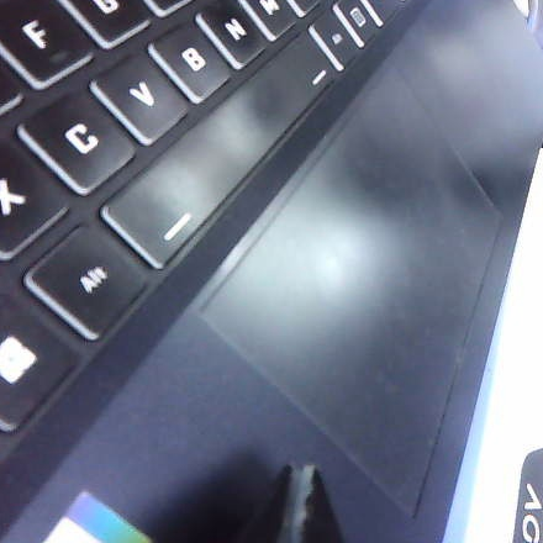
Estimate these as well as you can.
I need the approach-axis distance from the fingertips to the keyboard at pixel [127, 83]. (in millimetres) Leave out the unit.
41

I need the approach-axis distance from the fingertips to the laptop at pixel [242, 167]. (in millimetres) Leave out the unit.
47

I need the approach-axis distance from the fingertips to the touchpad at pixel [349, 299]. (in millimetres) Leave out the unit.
45

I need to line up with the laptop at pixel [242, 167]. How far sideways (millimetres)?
left: 15

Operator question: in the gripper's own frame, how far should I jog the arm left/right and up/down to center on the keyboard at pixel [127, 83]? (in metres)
left: 0.033, then up: 0.055

